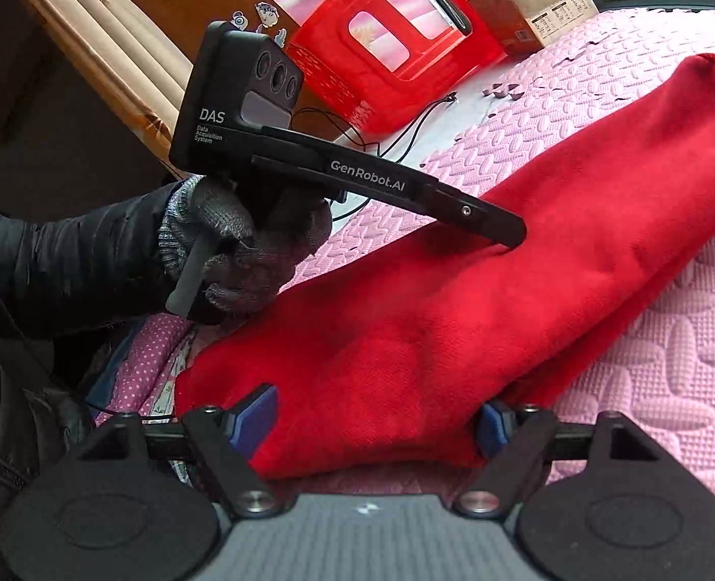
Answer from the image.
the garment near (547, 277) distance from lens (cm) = 15.0
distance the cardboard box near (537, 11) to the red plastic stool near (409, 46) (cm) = 51.1
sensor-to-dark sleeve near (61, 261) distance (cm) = 27.3
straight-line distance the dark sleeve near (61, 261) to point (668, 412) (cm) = 43.3
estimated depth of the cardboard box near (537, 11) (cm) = 45.2
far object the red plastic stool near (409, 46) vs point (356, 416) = red plastic stool near (409, 46)
